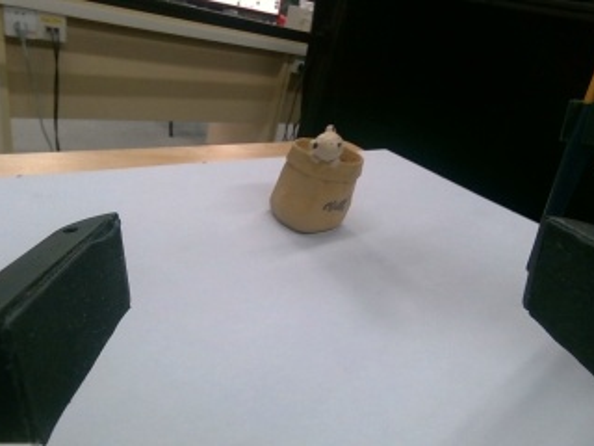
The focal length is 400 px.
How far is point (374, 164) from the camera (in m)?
0.664
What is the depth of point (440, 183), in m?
0.656
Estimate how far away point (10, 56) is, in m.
1.306
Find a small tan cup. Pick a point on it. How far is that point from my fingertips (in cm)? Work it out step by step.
Where the fingertips would meet: at (319, 230), depth ≈ 11.2 cm
Small tan cup: at (314, 184), depth ≈ 38.2 cm
Forward = object depth − fingertip depth = 38.2 − 11.2 = 27.0 cm
Right of the fingertips ≈ 1.9 cm
Down from the fingertips ≈ -3.8 cm
Distance = √(forward² + right² + down²) = √(27.0² + 1.9² + (-3.8)²) = 27.3 cm
